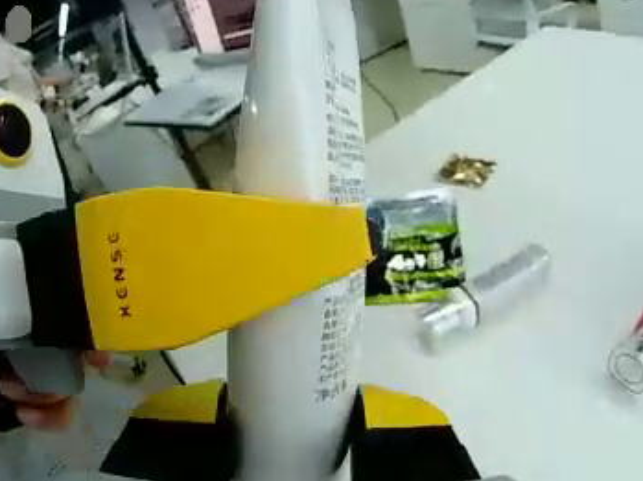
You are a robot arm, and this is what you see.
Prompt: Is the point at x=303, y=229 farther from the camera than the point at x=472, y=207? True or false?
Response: false

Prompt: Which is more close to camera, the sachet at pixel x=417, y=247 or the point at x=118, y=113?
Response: the sachet at pixel x=417, y=247

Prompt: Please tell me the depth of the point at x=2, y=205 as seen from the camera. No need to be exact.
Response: about 4 inches

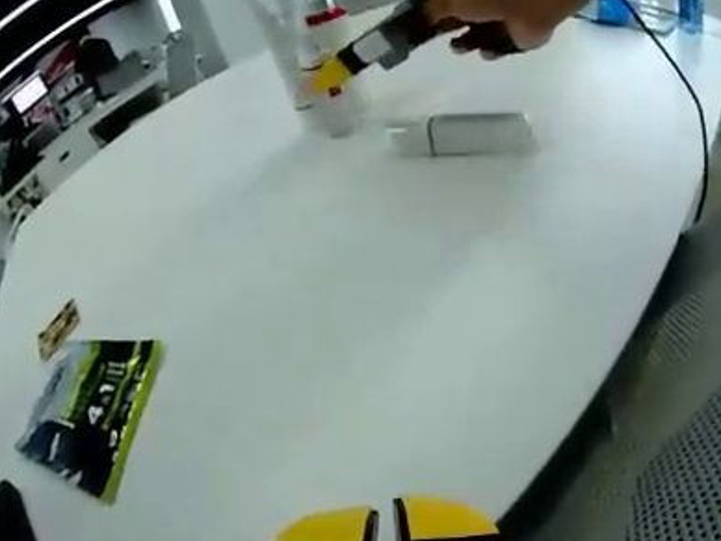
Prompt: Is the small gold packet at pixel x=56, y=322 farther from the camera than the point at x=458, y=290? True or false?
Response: true

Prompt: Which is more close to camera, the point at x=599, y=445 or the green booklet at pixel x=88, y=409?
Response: the point at x=599, y=445

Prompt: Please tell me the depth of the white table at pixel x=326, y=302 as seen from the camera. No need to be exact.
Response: about 9 inches

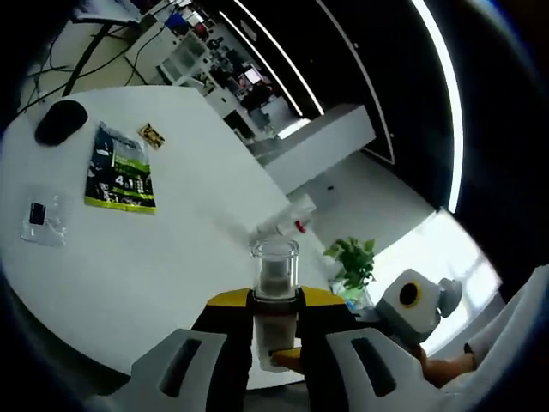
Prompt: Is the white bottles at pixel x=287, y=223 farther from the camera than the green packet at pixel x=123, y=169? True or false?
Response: true

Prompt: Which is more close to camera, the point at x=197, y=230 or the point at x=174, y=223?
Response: the point at x=174, y=223

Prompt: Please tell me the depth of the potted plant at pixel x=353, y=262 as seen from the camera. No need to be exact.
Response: about 40 inches

